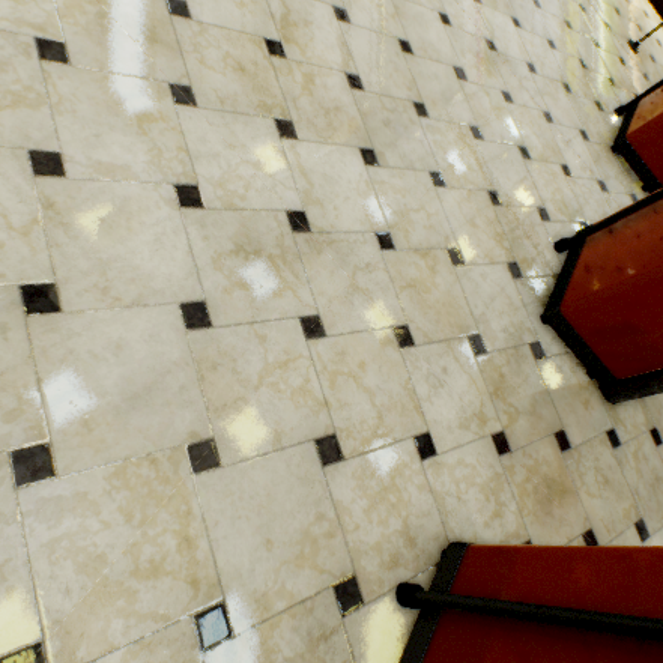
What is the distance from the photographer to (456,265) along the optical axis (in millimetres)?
2384

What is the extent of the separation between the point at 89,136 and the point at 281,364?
962 millimetres

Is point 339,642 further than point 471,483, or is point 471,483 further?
point 471,483

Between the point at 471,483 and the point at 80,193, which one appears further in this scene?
the point at 471,483

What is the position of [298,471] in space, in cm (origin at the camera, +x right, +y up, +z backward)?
(-11, -45, -150)

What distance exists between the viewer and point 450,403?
2017 mm

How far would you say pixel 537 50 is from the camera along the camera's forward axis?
13.0 ft

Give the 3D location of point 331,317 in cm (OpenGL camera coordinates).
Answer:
(-1, 5, -181)

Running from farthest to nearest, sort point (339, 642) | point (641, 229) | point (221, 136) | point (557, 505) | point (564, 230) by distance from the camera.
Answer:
point (564, 230)
point (641, 229)
point (557, 505)
point (221, 136)
point (339, 642)

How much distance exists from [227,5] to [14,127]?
119 centimetres

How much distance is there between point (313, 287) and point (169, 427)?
2.53 ft

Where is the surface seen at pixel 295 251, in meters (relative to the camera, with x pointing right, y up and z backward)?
(-0.15, 0.30, -1.83)

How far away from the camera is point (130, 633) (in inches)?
42.2

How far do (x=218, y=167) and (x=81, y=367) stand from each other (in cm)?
91

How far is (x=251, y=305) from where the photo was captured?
63.9 inches

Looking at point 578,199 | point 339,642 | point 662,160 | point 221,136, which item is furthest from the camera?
point 662,160

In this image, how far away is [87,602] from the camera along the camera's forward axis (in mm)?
1045

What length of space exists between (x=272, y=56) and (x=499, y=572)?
7.14 feet

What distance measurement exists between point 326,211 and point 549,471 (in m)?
1.50

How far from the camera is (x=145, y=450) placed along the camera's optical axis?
1247 mm

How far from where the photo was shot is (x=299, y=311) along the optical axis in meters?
1.73

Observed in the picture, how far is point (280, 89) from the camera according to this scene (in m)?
2.11

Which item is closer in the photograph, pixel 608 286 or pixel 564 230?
pixel 608 286
